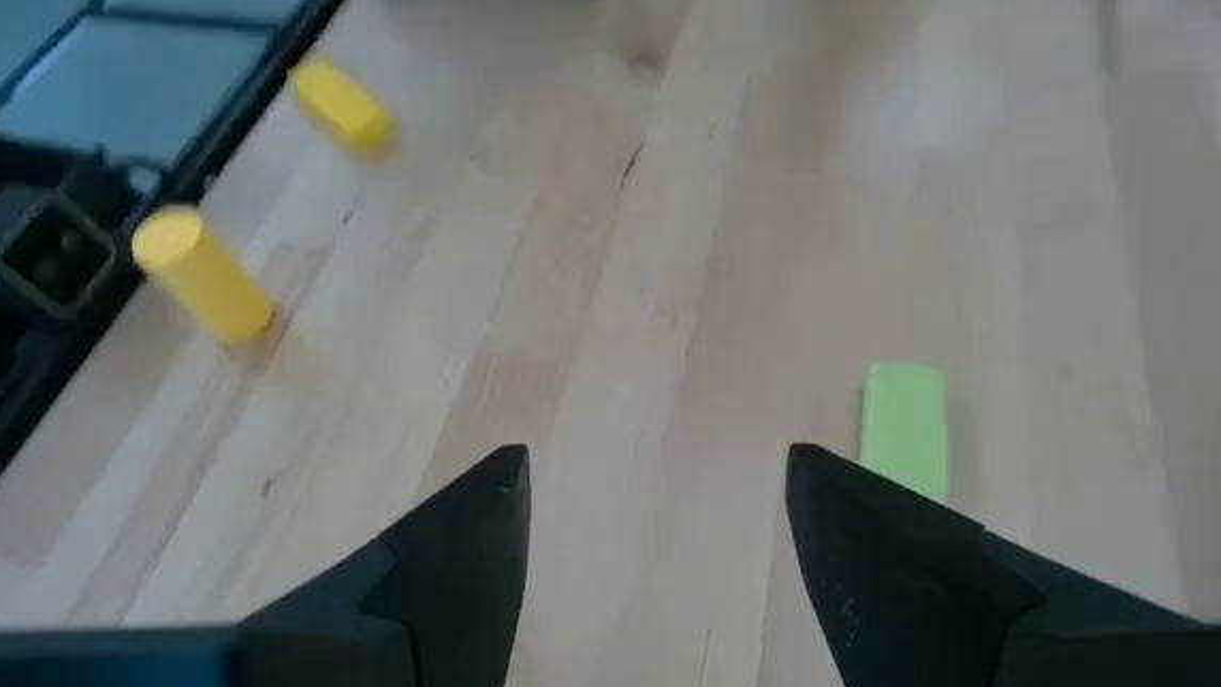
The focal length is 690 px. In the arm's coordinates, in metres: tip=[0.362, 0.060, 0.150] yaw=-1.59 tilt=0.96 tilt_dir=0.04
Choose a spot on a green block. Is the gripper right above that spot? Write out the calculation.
Green block: pixel (906, 427)
Going straight down, the gripper lands at: (677, 670)
Offset right in the image ~ 0.095 m
Offset up in the image ~ 0.088 m
Image right, in the arm's axes = (cos(yaw), sin(yaw)) = (cos(-1.59), sin(-1.59)) = (-0.019, -1.000)
Image up, in the arm's axes = (-sin(yaw), cos(yaw)) = (1.000, -0.019)
Move = offset right * image right + offset up * image up = 0.095 * (-0.019, -1.000) + 0.088 * (1.000, -0.019) = (0.086, -0.097) m
New position = tip + move = (0.362, 0.060) + (0.086, -0.097) = (0.448, -0.037) m
Distance to move = sqrt(0.086**2 + (-0.097)**2) = 0.130 m
Lined up (within 0.02 m)? 0.130 >= 0.02, so no
